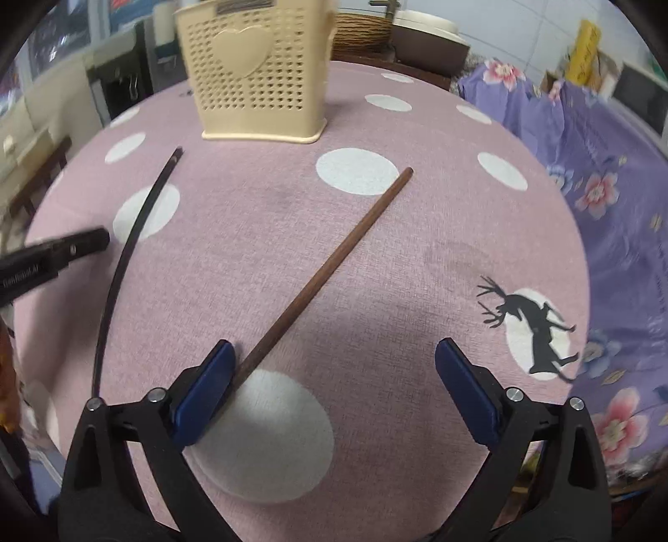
How far off is the spot at (142, 267) from whoever took this picture in centimeters? A rough figure will do.
Answer: 14 cm
Depth comparison between the brown chopstick at (330, 267) and the spot at (403, 373): which is farther?
Answer: The brown chopstick at (330, 267)
What's the depth to the spot at (305, 370) in centimeters? A rough figure will do.
Answer: 12 cm
The spot at (320, 232) is it farther from camera than the spot at (348, 393)? (yes/no)
Answer: Yes
Could you estimate how far the spot at (513, 309) is from the camera in centimeters? A rough figure will do.
Answer: 14 cm
What depth would a depth sensor at the camera report for the spot at (196, 197) in centimeters? A rough figure will do.
Answer: 18 cm
